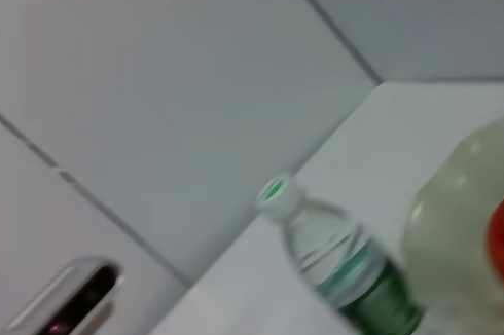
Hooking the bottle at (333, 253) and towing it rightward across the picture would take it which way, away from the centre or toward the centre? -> away from the centre
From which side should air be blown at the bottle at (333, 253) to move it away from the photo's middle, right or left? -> left
